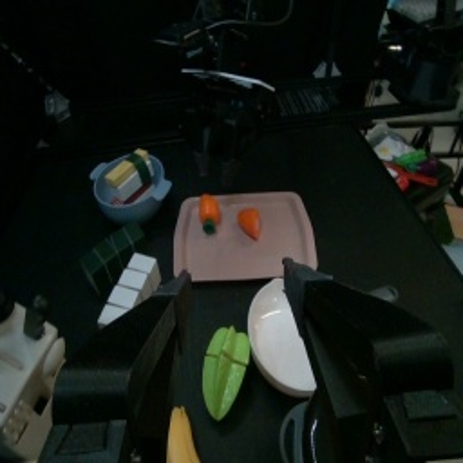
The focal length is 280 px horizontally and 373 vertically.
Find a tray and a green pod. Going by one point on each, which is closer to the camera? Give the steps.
Tray: at (225, 254), depth ≈ 44.1 cm
Green pod: at (226, 355), depth ≈ 30.7 cm
Depths: 30.7 < 44.1
Closer: green pod
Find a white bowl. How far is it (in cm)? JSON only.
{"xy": [279, 351], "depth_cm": 34.0}
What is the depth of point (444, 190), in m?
0.807
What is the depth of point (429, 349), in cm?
7.2
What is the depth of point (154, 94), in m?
0.746
